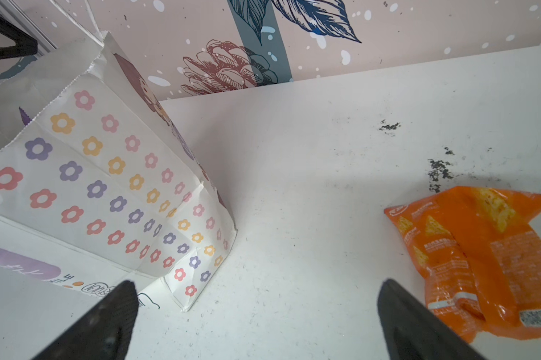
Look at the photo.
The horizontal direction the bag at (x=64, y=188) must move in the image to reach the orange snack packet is right.
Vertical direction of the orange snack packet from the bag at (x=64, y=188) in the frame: down
